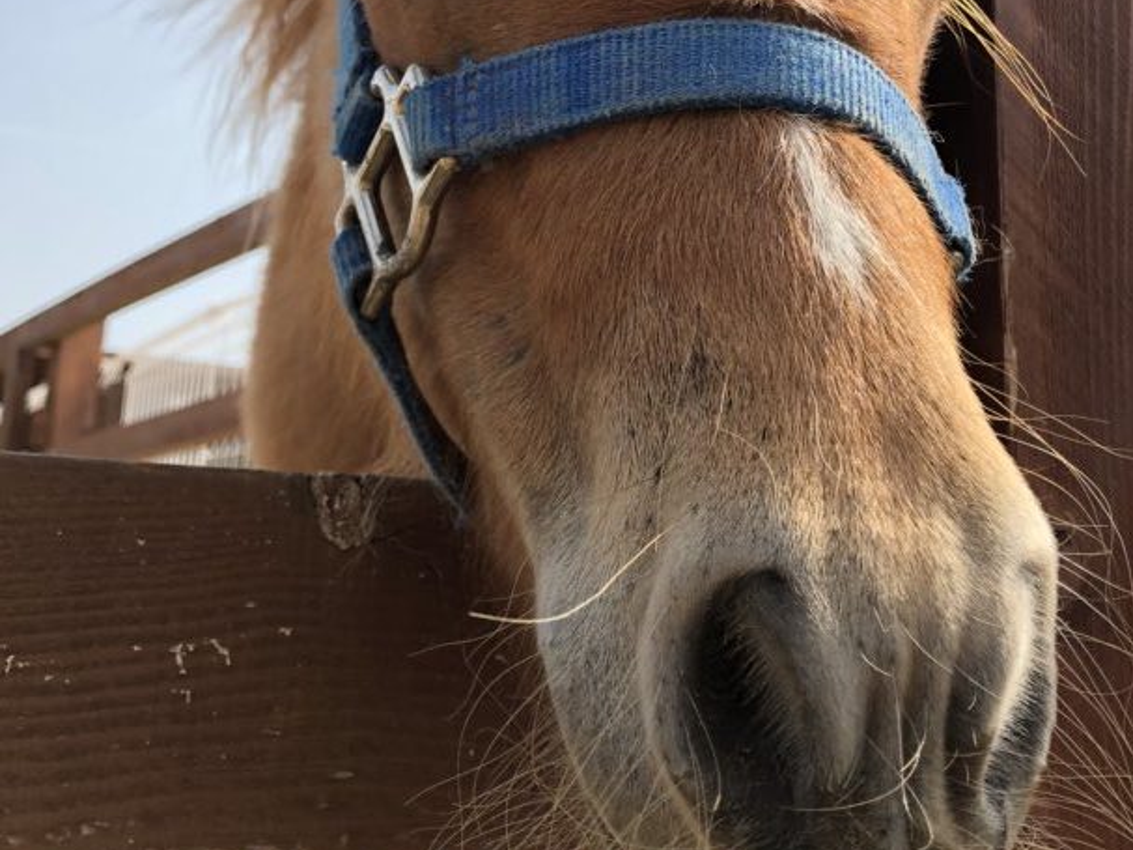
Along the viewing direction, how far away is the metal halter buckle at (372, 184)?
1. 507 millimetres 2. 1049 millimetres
1
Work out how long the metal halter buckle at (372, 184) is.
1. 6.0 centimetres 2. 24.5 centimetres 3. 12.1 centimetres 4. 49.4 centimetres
1
